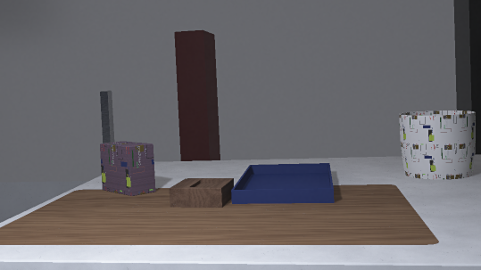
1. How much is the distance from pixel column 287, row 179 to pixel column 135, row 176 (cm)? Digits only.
29.8
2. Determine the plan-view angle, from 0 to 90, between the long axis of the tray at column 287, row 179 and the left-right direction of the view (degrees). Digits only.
83
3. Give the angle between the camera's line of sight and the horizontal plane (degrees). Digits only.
5
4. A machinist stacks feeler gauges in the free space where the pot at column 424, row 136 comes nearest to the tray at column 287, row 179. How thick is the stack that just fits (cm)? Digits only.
13.9
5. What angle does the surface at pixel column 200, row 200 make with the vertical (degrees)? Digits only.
0
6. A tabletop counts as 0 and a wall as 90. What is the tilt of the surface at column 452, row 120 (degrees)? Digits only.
90
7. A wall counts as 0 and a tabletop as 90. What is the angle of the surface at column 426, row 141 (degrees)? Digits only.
2
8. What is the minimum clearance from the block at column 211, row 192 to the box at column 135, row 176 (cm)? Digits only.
7.9
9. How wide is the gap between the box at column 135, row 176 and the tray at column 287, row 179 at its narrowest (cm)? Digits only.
15.8
